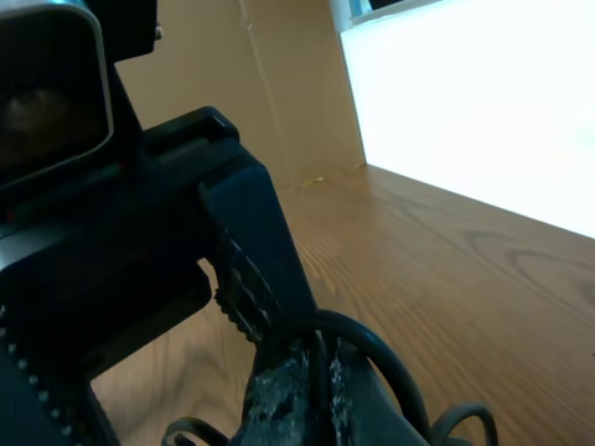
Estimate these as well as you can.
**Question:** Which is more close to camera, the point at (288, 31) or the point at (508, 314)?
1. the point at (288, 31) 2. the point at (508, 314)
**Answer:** 2

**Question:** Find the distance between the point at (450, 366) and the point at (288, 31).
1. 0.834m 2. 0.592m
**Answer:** 1

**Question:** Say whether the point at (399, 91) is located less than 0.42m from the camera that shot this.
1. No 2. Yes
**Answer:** 1

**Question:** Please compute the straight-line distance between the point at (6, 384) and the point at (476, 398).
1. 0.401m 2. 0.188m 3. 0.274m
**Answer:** 1

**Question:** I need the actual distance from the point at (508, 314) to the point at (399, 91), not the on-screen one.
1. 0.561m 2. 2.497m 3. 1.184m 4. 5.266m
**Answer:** 1

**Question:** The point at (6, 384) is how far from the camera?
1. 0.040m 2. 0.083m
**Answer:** 2

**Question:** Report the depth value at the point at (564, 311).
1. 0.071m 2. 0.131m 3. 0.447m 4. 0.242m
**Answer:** 3

